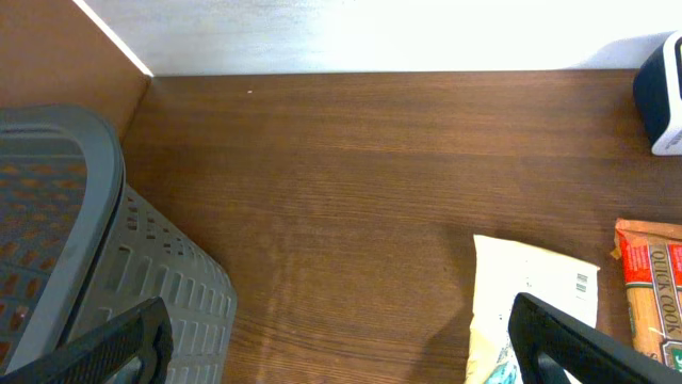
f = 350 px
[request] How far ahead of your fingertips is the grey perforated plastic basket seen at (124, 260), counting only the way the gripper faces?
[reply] 106 millimeters
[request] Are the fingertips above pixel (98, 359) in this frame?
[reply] Yes
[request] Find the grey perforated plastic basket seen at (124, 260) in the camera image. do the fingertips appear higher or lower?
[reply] Lower
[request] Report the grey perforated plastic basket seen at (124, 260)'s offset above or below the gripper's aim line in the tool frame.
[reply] 63 millimeters down
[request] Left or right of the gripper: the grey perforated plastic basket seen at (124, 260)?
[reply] Left
